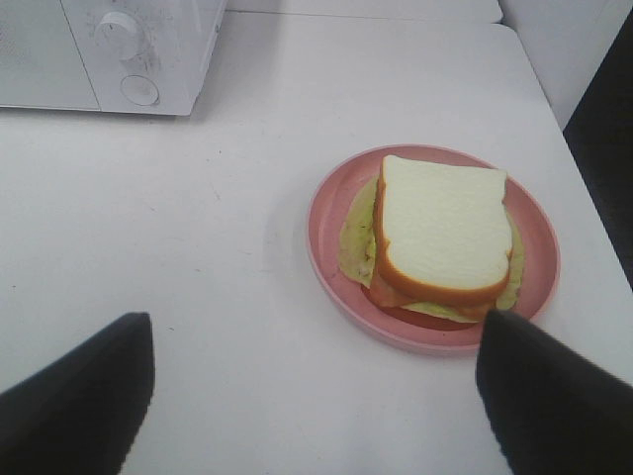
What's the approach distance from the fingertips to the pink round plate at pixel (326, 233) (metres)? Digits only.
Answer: 0.30
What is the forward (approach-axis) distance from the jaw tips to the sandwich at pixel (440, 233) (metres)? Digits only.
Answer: 0.25
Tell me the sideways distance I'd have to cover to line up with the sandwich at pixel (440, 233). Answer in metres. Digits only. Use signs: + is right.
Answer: 0.10
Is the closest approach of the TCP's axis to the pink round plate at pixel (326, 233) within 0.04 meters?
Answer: No
